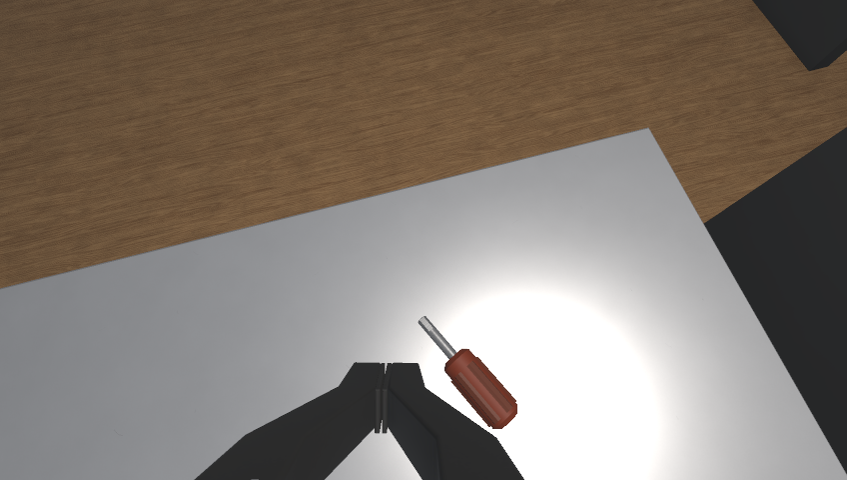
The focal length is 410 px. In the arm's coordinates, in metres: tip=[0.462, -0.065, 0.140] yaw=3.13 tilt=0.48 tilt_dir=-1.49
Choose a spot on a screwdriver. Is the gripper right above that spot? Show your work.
Screwdriver: pixel (474, 382)
Spot straight below the gripper: (408, 392)
Gap right in the picture ≈ 0.041 m
Gap up in the picture ≈ 0.005 m
Picture right, in the arm's axes = (cos(yaw), sin(yaw)) = (cos(3.13), sin(3.13)) = (-1.000, 0.012)
Picture up, in the arm's axes = (-sin(yaw), cos(yaw)) = (-0.012, -1.000)
Move = gap right × picture right + gap up × picture up = 0.041 × (-1.000, 0.012) + 0.005 × (-0.012, -1.000) = (-0.041, -0.005) m
Goal = tip + move = (0.462, -0.065) + (-0.041, -0.005) = (0.421, -0.070) m
Length of the move = √((-0.041)² + (-0.005)²) = 0.041 m
Lined up (within 0.02 m)? 0.041 ≥ 0.02, so no
